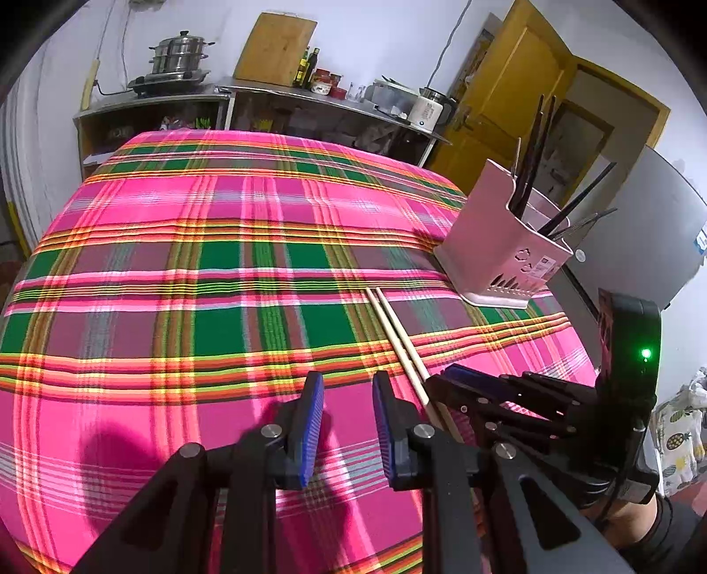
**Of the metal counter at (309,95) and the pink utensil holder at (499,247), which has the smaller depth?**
pink utensil holder

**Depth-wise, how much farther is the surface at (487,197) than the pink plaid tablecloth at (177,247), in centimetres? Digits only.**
5.1

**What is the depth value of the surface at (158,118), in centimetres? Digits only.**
73.9

